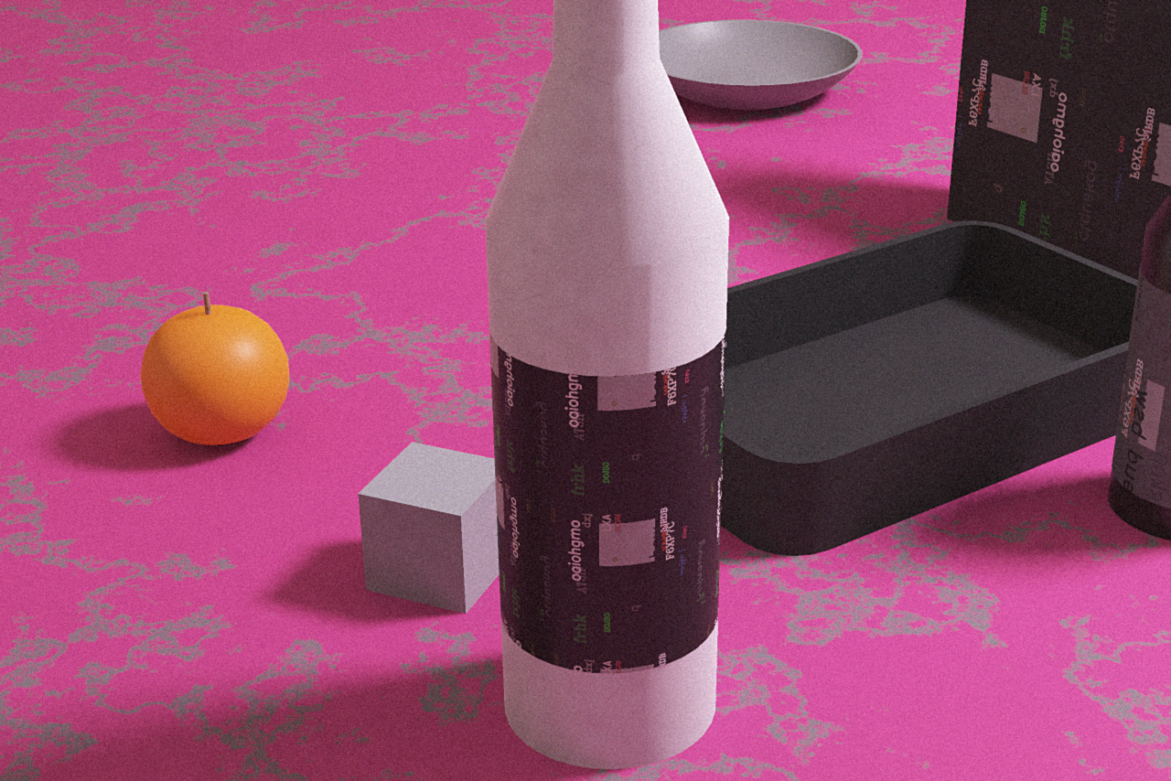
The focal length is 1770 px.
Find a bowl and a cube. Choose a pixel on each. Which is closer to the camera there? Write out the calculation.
Bowl: at (754, 62), depth ≈ 130.5 cm
Cube: at (431, 528), depth ≈ 67.7 cm
Compare the depths: 67.7 < 130.5
Closer to the camera: cube
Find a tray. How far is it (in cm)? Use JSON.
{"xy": [906, 364], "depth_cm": 87.0}
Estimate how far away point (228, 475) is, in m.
0.787
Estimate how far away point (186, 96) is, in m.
1.272
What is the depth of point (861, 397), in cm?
83.9
